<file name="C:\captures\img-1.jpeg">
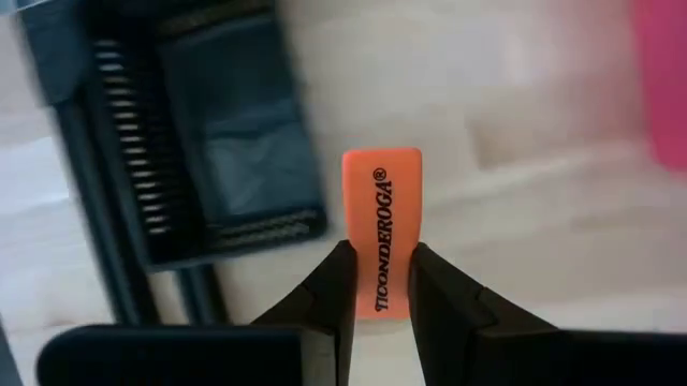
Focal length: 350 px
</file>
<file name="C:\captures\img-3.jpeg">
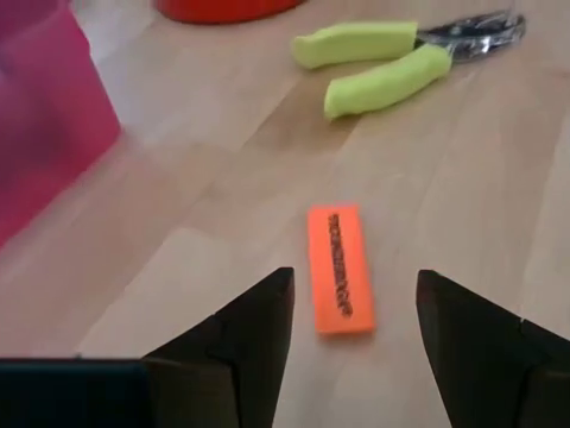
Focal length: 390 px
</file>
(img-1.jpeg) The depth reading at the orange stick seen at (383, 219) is 4 inches.
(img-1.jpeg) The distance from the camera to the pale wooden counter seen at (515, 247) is 9 inches.
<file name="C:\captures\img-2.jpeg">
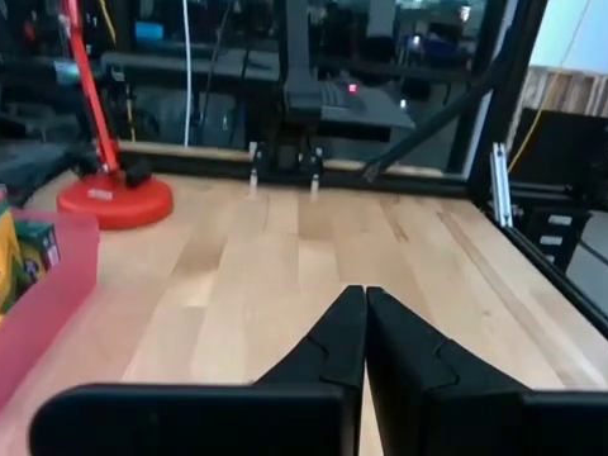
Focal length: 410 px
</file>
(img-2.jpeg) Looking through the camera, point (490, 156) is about 29 inches away.
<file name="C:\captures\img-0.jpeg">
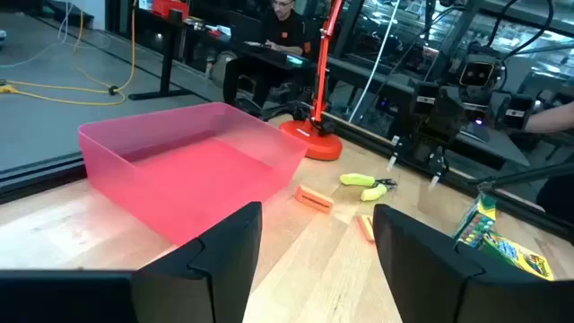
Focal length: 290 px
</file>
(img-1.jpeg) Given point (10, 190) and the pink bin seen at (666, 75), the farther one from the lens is point (10, 190).
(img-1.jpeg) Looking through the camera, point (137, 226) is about 8 inches away.
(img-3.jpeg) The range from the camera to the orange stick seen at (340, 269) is 6 inches.
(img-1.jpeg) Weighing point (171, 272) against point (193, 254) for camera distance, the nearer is point (193, 254).
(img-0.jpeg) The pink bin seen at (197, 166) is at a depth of 17 inches.
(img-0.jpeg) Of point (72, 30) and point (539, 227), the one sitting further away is point (72, 30).
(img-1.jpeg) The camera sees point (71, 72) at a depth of 9 inches.
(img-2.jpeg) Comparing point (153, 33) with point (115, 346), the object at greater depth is point (153, 33).
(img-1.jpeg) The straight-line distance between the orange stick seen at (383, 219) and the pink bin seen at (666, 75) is 8 inches.
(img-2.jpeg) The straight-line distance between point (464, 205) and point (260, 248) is 17 inches.
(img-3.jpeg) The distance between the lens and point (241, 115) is 9 inches.
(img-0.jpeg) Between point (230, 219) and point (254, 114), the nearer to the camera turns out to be point (230, 219).
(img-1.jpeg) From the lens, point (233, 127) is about 9 inches away.
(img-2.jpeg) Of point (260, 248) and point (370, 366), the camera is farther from point (260, 248).
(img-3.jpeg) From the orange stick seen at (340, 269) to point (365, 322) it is 1 inch.
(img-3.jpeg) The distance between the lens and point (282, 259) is 6 inches.
